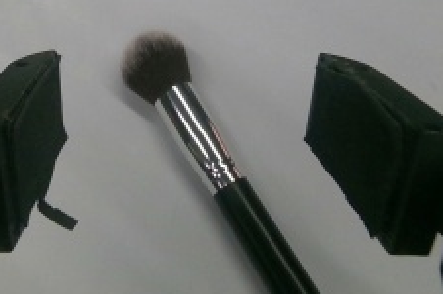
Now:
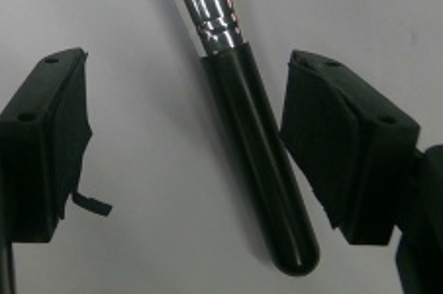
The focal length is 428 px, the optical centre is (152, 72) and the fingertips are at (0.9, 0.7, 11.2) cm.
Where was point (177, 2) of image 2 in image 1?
[189, 159]
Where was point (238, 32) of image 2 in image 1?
[235, 171]
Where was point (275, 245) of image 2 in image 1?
out of view
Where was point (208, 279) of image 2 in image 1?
out of view
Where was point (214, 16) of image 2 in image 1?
[214, 160]
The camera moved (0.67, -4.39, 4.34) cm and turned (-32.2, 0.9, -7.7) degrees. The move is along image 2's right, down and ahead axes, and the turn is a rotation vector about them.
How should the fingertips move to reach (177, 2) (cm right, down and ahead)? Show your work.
In image 1: (189, 159)
Lens distortion: small
Corrected for the turn = (189, 159) rotated by (32.2, -0.9, 7.7) degrees = (188, -85)
Shift in y = -85 - 2 = -87 px
Pixels from centre = -85 - 72 = -157 px
Depth = (focal length * move down - pixels from centre * move ahead) / shift = (428 * (-4.39) - (-157) * 4.34) / (-87) = (-1878.92 - (-681.38)) / (-87) = -1197.54 / (-87) = 13.8 cm
Right of the camera = (x - centre x) * depth / focal length = (177 - 152) * 13.8 / 428 = 0.8 cm
Down from the camera = (y - centre y) * depth / focal length = (2 - 72) * 13.8 / 428 = -2.3 cm
From the fingertips = (right, down, depth) - fingertips = (0.8, -2.3, 13.8) - (0.9, 0.7, 11.2) = (-0.1, -3.0, 2.6) cm
Would closing now pinch that exact spot? no
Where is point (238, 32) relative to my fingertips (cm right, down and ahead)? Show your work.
In image 1: (235, 171)
Lens distortion: small
Corrected for the turn = (235, 171) rotated by (32.2, -0.9, 7.7) degrees = (232, -66)
Shift in y = -66 - 32 = -98 px
Pixels from centre = -66 - 72 = -138 px
Depth = (focal length * move down - pixels from centre * move ahead) / shift = (428 * (-4.39) - (-138) * 4.34) / (-98) = (-1878.92 - (-598.92)) / (-98) = -1280 / (-98) = 13.1 cm
Right of the camera = (x - centre x) * depth / focal length = (238 - 152) * 13.1 / 428 = 2.6 cm
Down from the camera = (y - centre y) * depth / focal length = (32 - 72) * 13.1 / 428 = -1.2 cm
From the fingertips = (right, down, depth) - fingertips = (2.6, -1.2, 13.1) - (0.9, 0.7, 11.2) = (1.7, -1.9, 1.9) cm
Would closing now pinch that exact spot? no
